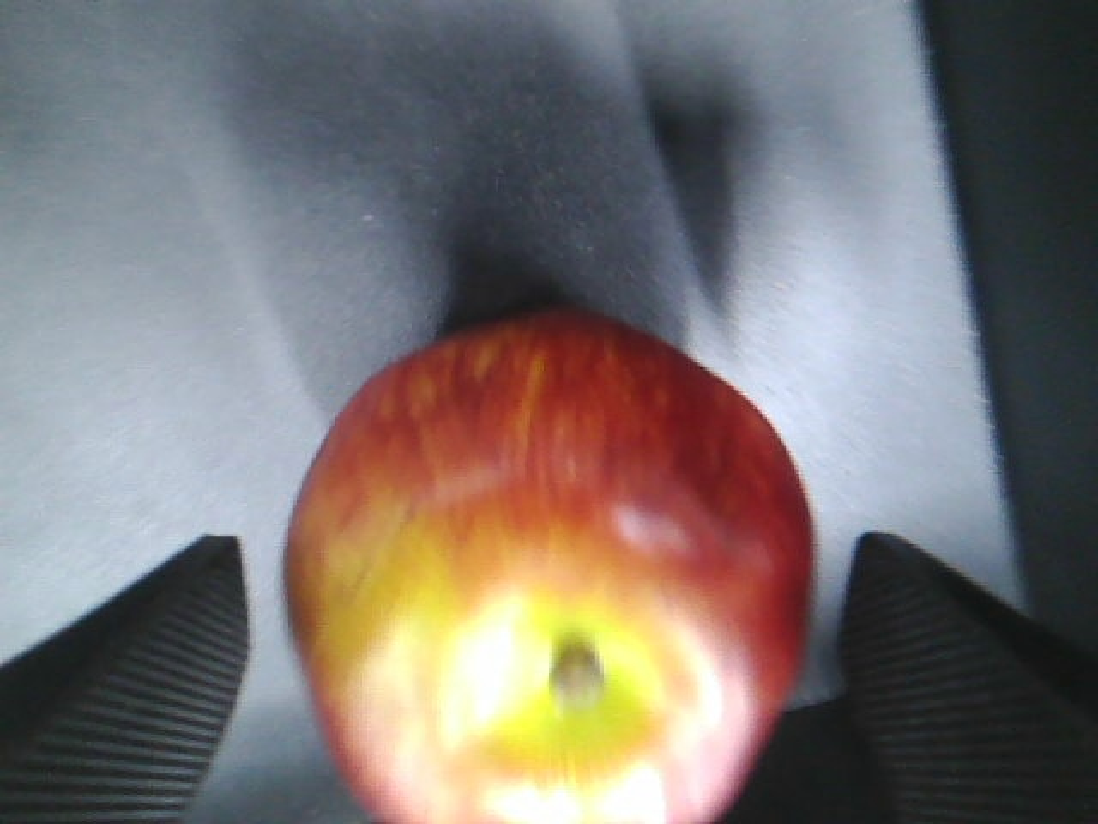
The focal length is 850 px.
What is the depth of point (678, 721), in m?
0.093
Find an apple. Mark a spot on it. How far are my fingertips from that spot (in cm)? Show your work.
Where the fingertips would meet: at (545, 600), depth ≈ 12.0 cm
Apple: at (551, 539), depth ≈ 8.9 cm
Forward = object depth − fingertip depth = 8.9 − 12.0 = -3.1 cm
Right of the fingertips ≈ 0.1 cm
Down from the fingertips ≈ -1.4 cm
Straight-line distance = √(forward² + right² + down²) = √((-3.1)² + 0.1² + (-1.4)²) = 3.4 cm
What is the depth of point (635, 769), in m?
0.093
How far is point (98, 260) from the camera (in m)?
0.148
